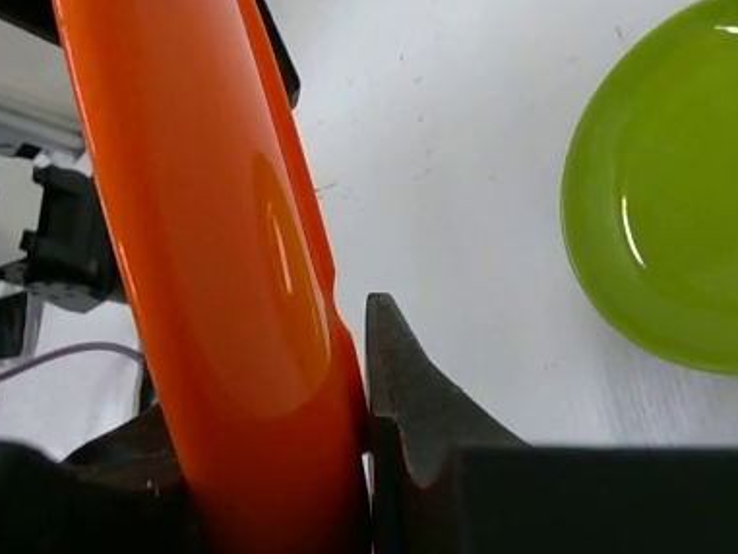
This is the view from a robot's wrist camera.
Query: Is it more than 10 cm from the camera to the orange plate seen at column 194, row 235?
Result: No
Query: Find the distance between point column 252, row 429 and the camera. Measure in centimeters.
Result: 7.3 cm
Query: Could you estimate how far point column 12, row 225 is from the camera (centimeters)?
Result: 47.8 cm
